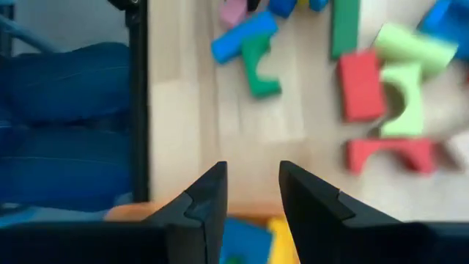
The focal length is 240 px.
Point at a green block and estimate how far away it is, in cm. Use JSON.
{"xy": [346, 15], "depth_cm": 23.3}
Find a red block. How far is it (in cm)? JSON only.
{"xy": [365, 107], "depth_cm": 20.6}
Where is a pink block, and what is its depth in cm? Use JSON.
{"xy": [235, 11], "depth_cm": 26.3}
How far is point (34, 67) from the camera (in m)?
0.668
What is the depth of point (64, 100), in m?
0.667
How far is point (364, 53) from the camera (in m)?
0.210
